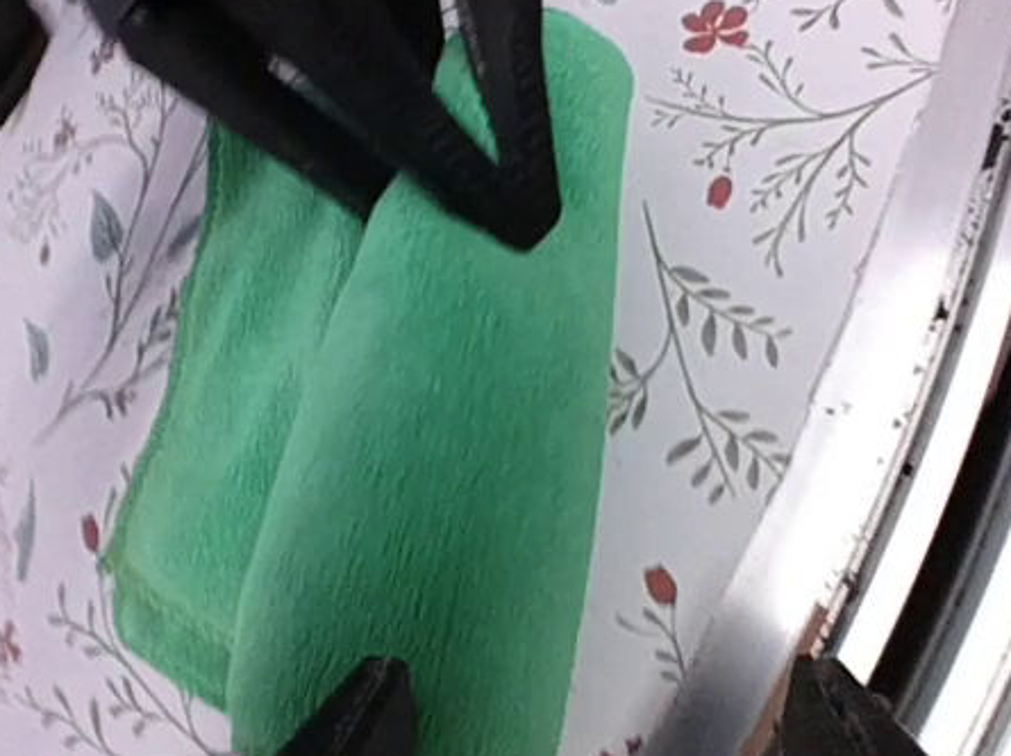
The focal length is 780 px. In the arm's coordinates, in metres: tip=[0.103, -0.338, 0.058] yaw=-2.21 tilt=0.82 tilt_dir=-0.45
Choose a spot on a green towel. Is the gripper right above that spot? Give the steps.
Green towel: at (425, 514)
Going straight down, the gripper lands at: (653, 659)
Error right in the image ≈ -0.026 m
Error up in the image ≈ 0.025 m
Image right, in the arm's axes = (cos(yaw), sin(yaw)) = (cos(-2.21), sin(-2.21)) = (-0.597, -0.803)
Image up, in the arm's axes = (-sin(yaw), cos(yaw)) = (0.803, -0.597)
Move = error right × image right + error up × image up = -0.026 × (-0.597, -0.803) + 0.025 × (0.803, -0.597) = (0.036, 0.006) m
Target = tip + move = (0.103, -0.338) + (0.036, 0.006) = (0.139, -0.332) m
Distance to move = √(0.036² + 0.006²) = 0.036 m
Lined up (within 0.02 m)? 0.036 ≥ 0.02, so no
